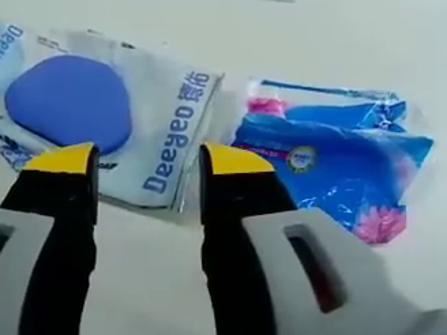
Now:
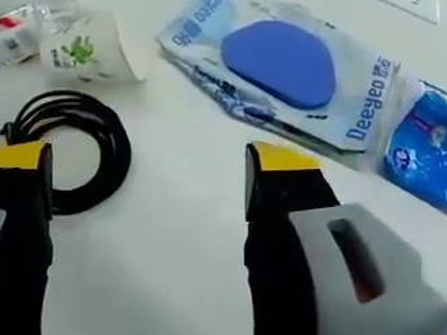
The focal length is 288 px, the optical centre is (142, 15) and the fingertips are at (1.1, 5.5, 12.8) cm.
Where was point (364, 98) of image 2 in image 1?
[165, 134]
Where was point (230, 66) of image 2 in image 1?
[14, 117]
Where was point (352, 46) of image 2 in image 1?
[156, 66]
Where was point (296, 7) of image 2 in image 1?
[87, 33]
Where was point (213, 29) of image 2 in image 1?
out of view
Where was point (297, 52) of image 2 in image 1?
[85, 88]
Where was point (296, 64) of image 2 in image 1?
[83, 103]
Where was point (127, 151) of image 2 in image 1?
out of view
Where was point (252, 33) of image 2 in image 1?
[37, 75]
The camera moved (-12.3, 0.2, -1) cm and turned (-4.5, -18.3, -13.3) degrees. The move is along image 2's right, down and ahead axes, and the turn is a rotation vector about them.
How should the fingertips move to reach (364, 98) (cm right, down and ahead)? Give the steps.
Match in image 1: (165, 134)
Lens distortion: too large to triangulate
Depth by eye ≈ 16.8 cm
Right of the camera ≈ 17.3 cm
Down from the camera ≈ 6.5 cm
Offset = (right, down, depth) - fingertips = (17.3, 6.5, 16.8) - (1.1, 5.5, 12.8) = (16.2, 1.0, 4.0) cm
Between the fingers? no
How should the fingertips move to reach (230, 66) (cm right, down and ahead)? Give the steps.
Match in image 1: (14, 117)
Lens distortion: too large to triangulate
Depth by eye ≈ 23.6 cm
Right of the camera ≈ 7.5 cm
Down from the camera ≈ 4.3 cm
Offset = (right, down, depth) - fingertips = (7.5, 4.3, 23.6) - (1.1, 5.5, 12.8) = (6.4, -1.2, 10.8) cm
Between the fingers? no
